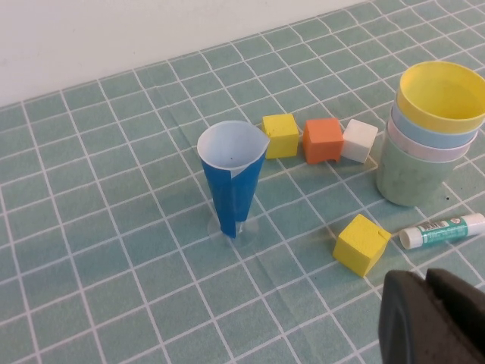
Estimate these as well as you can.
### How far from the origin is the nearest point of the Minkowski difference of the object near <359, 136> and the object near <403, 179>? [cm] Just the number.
3.0

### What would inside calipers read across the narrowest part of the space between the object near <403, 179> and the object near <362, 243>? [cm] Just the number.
4.9

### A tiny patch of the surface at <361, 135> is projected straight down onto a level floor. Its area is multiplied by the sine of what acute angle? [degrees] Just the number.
88

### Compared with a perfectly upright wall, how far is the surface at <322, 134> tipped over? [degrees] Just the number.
88

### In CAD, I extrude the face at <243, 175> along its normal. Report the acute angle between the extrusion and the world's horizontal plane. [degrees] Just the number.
9

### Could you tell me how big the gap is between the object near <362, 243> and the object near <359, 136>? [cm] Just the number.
9.8

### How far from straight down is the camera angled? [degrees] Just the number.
39

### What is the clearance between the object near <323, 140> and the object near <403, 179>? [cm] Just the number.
4.2

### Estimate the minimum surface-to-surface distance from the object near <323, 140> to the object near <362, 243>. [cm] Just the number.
9.5

